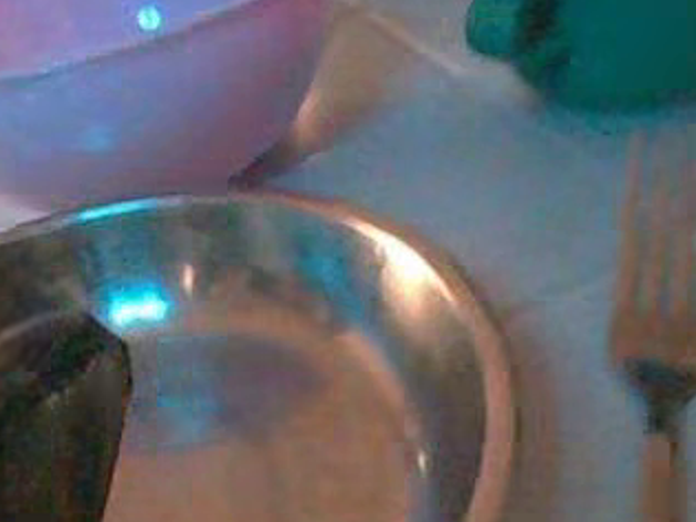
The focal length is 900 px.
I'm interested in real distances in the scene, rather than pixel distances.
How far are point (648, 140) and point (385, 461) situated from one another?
0.138 metres

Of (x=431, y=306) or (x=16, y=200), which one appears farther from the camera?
(x=16, y=200)

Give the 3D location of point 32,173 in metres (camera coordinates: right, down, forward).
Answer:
(-0.080, -0.022, 0.228)

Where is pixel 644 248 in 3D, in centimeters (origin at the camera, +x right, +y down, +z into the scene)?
(7.0, -0.3, 21.4)

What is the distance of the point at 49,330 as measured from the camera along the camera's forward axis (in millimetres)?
90

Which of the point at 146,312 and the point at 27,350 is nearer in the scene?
the point at 27,350

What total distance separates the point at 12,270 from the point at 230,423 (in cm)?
6.8

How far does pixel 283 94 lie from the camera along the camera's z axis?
0.835 ft

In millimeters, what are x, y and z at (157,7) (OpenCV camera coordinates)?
(-65, -87, 314)

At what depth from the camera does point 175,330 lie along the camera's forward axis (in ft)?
0.681

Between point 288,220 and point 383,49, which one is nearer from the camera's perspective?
point 288,220

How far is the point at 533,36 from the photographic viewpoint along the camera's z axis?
247 millimetres

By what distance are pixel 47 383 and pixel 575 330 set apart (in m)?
0.139

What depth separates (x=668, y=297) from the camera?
19.7 centimetres

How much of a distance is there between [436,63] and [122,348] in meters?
0.254

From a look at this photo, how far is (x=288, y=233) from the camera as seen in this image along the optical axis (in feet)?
0.658

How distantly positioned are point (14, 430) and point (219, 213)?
13.6 cm

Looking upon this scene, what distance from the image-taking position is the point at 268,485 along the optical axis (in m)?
0.173

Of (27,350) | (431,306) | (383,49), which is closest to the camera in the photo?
(27,350)

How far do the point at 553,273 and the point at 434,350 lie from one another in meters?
0.053

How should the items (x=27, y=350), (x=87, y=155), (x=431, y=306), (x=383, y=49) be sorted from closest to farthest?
1. (x=27, y=350)
2. (x=431, y=306)
3. (x=87, y=155)
4. (x=383, y=49)

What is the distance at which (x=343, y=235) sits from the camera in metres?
0.194

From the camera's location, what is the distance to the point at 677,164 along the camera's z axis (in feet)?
0.799
